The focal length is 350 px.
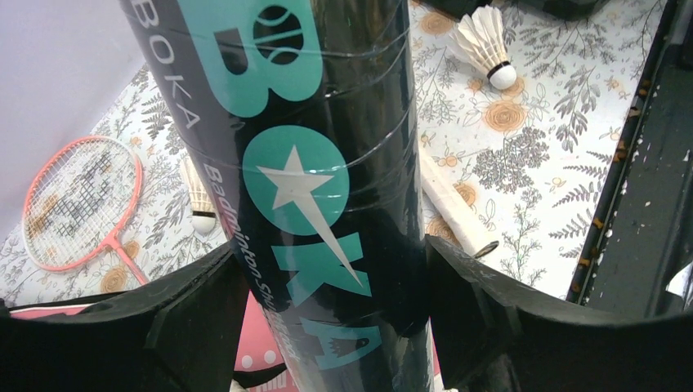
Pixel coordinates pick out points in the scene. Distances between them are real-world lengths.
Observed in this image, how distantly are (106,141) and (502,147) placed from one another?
0.579 m

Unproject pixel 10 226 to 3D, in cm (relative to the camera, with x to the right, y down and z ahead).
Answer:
(-52.3, 4.1, 53.8)

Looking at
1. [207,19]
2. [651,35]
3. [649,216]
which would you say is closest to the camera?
[207,19]

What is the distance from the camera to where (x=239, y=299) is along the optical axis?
0.401 ft

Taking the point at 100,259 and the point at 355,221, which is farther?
the point at 100,259

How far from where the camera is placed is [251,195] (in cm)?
9.1

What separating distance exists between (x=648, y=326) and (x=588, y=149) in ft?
1.212

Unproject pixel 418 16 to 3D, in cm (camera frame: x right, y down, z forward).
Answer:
(9.6, -24.9, 47.4)

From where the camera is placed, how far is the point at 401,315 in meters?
0.118

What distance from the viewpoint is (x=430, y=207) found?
36.3 centimetres

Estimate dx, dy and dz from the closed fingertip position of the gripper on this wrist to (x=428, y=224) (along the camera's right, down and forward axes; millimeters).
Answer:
(84, 7, 209)

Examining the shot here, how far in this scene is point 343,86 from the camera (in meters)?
0.079

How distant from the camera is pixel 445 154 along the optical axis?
38.3 centimetres

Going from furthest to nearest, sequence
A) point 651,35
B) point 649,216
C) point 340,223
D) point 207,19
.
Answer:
point 651,35, point 649,216, point 340,223, point 207,19

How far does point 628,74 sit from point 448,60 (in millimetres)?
187

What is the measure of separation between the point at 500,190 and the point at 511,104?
105 millimetres

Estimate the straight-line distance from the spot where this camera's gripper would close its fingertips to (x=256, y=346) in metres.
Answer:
0.246

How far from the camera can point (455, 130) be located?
391 mm

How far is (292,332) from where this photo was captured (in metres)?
0.116

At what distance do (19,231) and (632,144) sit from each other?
2.626ft

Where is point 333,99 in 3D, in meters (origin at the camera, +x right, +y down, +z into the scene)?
(-0.003, -0.023, 0.079)

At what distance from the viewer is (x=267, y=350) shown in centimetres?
33.8

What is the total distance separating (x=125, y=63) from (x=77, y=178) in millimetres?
219

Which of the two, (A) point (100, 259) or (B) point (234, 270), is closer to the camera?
(B) point (234, 270)

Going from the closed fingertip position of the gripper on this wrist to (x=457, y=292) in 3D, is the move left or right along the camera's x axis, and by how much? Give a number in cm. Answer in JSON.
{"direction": "right", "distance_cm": 3.5}

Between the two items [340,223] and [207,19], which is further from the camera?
[340,223]

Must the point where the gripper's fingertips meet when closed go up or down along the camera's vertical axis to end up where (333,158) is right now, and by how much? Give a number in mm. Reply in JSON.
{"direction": "up", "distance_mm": 29}
